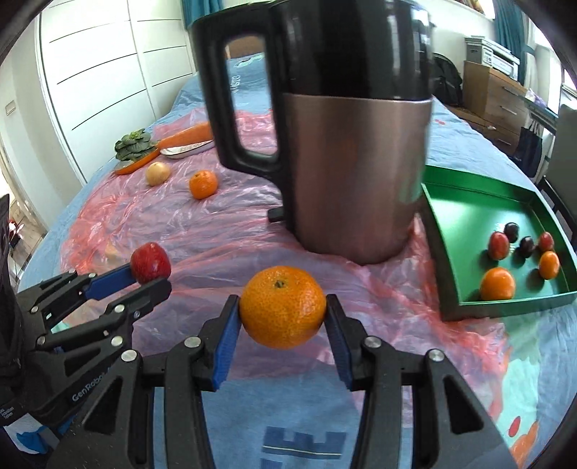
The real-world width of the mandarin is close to 1.7 in.
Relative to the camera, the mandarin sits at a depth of 3.9 in.
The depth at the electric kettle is 5.4 in.
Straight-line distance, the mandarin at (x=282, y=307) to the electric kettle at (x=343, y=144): 4.4 in.
